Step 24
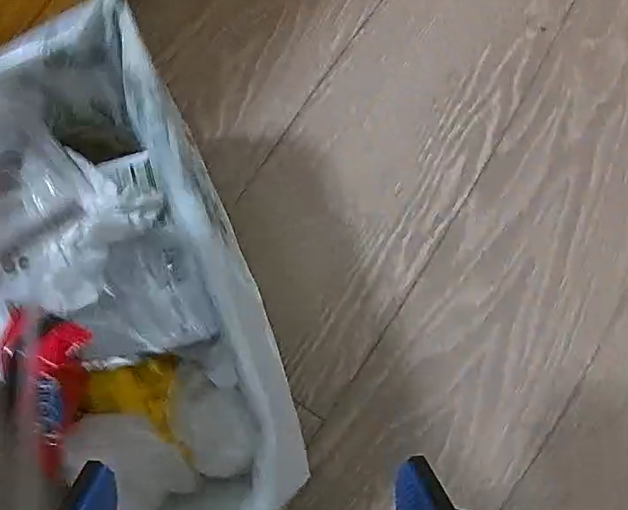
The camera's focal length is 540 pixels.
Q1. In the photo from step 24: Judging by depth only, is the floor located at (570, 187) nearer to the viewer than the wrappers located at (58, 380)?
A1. no

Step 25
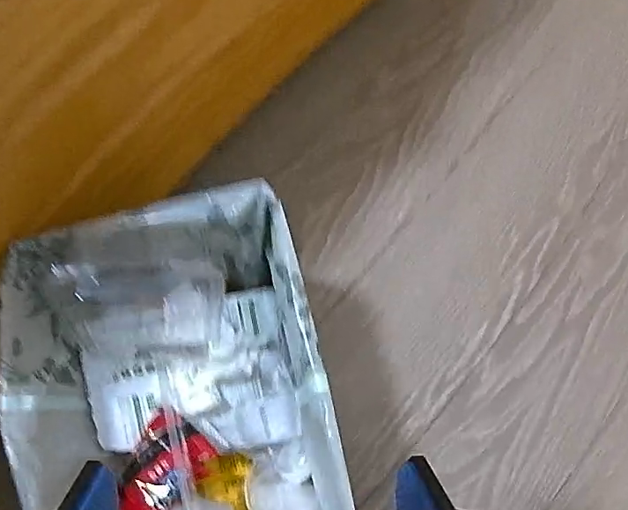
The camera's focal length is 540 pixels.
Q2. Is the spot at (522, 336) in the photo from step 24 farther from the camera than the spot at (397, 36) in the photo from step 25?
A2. no

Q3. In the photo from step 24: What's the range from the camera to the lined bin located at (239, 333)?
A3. 193 mm

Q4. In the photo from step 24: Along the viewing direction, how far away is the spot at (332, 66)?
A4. 411 mm

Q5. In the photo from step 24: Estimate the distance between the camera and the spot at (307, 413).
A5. 364 mm

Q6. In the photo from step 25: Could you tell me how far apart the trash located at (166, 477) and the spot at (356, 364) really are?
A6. 201 mm

